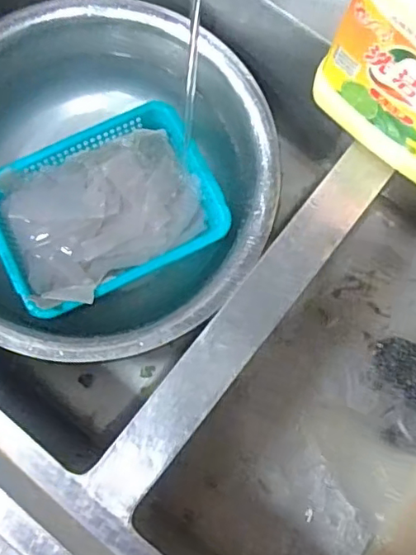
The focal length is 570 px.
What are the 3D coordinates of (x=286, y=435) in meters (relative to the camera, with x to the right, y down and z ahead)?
(0.104, 0.213, 0.788)

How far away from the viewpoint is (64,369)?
2.527 feet

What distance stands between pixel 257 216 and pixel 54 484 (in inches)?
14.81

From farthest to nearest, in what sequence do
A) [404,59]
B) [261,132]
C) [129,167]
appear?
1. [129,167]
2. [261,132]
3. [404,59]

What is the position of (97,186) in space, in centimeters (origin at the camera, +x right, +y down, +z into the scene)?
(-15.4, -12.7, 78.2)

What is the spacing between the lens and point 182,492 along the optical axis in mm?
744

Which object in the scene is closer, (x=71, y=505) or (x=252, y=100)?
(x=71, y=505)

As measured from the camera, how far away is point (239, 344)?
0.558 m

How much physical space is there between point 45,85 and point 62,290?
0.297 metres

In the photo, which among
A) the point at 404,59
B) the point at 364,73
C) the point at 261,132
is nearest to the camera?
the point at 404,59

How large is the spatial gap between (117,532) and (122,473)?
0.049 m

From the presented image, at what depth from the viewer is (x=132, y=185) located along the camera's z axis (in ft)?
2.572

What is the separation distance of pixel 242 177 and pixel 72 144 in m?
0.243

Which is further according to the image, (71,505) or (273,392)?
(273,392)

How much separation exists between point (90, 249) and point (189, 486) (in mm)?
338

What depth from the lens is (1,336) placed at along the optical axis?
643 mm

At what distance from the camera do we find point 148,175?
0.785 m

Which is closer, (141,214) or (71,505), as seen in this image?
(71,505)

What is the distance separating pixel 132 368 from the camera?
79.2 centimetres

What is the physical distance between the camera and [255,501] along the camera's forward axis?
76.9 centimetres

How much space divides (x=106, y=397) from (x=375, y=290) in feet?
1.343

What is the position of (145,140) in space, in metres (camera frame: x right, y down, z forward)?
(-0.088, -0.191, 0.788)

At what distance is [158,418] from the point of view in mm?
545
